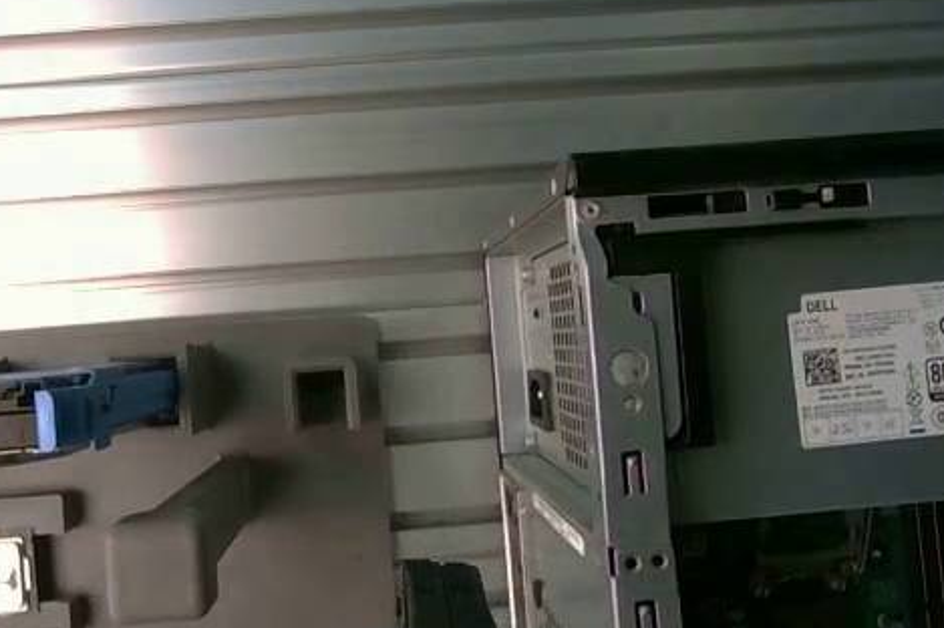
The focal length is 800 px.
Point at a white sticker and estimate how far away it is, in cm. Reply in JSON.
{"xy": [902, 361], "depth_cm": 22.0}
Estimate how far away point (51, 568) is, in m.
0.36
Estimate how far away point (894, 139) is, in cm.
21.1
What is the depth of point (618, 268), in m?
0.21
